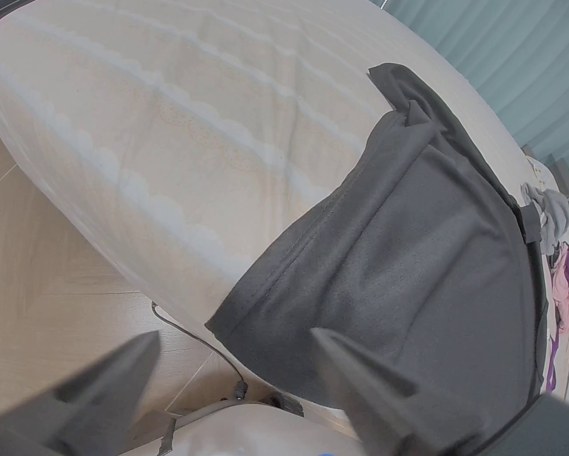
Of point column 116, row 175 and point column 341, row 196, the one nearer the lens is point column 116, row 175.
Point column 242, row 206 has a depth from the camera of 131 millimetres.
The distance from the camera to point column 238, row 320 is 113 millimetres.
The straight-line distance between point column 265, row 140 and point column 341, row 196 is 67 millimetres.
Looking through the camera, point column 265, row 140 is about 154 millimetres away.
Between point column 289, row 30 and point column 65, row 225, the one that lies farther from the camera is point column 65, row 225.
